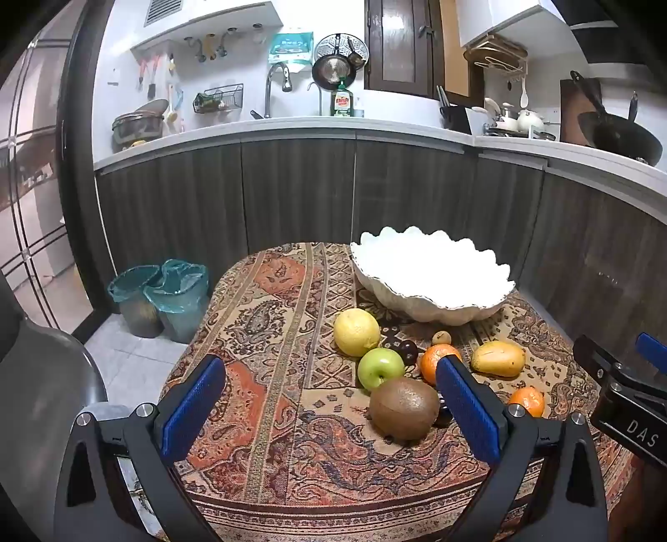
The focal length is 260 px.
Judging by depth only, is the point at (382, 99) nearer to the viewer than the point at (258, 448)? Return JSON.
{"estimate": false}
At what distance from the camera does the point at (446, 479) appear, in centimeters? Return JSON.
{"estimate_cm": 15.5}
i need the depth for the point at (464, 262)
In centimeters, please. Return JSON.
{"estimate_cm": 46.4}
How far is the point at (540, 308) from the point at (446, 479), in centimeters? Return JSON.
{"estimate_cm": 53.0}
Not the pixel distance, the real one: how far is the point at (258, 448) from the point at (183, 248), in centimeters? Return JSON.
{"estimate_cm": 100.6}
